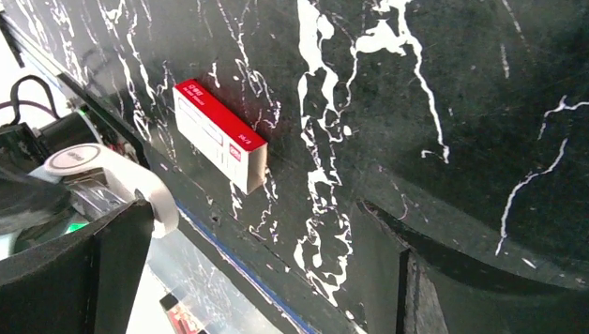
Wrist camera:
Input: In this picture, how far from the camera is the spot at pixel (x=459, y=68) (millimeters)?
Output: 122
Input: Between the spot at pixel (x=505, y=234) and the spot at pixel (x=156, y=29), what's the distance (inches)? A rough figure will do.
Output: 9
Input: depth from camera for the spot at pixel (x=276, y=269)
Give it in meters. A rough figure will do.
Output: 0.32
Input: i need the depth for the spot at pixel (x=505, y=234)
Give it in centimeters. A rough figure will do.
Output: 14
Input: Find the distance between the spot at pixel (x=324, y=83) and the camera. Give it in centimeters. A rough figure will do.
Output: 17
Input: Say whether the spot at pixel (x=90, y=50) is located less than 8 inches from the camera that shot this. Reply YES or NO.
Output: NO
